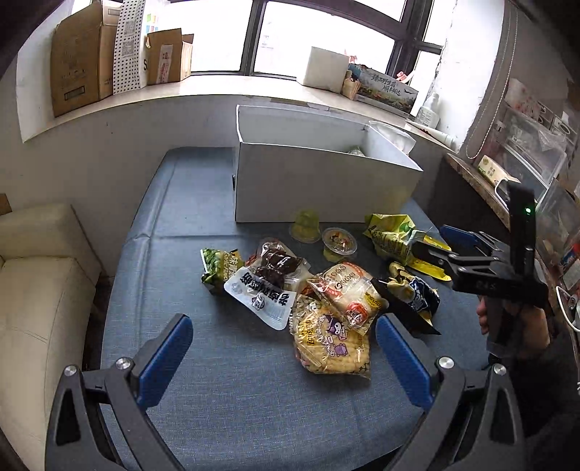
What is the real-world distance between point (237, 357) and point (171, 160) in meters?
0.416

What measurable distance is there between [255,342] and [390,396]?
0.159 meters

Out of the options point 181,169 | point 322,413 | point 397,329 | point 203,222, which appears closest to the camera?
point 397,329

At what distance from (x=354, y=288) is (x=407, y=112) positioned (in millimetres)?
947

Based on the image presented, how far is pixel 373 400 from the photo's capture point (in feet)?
0.591

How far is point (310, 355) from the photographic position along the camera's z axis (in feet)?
0.600

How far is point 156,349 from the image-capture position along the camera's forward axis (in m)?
0.072

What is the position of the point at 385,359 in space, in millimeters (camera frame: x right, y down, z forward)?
(112, 123, 213)

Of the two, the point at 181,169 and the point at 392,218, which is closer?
the point at 392,218

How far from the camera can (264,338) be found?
0.211m

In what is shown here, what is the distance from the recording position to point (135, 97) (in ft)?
1.192

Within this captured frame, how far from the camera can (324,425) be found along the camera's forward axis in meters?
0.159

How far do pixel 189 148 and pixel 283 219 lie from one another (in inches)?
12.98

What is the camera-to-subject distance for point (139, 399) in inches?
1.99

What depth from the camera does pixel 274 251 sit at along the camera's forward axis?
24.5 centimetres

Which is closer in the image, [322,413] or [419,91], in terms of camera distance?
[322,413]

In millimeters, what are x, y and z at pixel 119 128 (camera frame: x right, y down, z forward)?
(-396, -291, 355)
